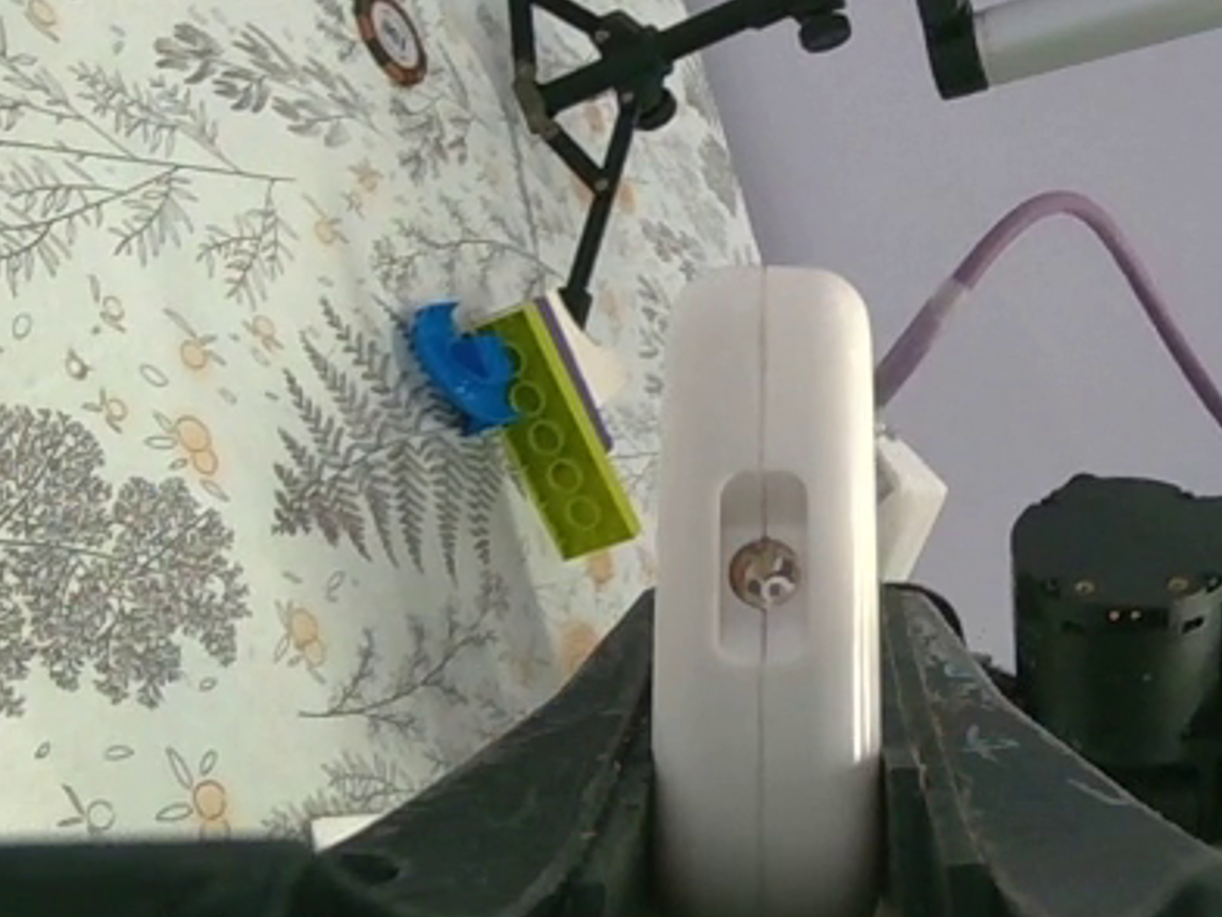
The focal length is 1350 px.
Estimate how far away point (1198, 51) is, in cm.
83.1
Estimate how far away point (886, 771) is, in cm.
10.1
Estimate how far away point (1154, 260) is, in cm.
83.7
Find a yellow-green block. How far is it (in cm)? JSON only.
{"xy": [556, 438], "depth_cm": 49.9}
